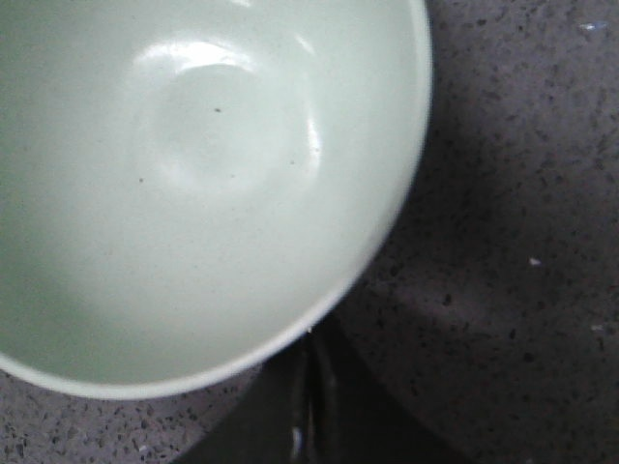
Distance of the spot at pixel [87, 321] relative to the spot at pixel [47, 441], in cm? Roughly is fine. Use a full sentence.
The 3D distance between the spot at pixel [47, 441] and the spot at pixel [87, 321] comes to 7 centimetres.

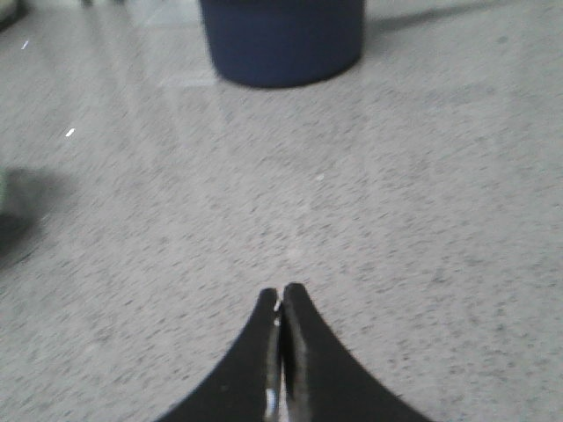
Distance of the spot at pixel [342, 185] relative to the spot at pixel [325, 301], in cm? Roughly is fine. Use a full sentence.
The 3D distance between the spot at pixel [325, 301] and the spot at pixel [342, 185] comes to 10 centimetres.

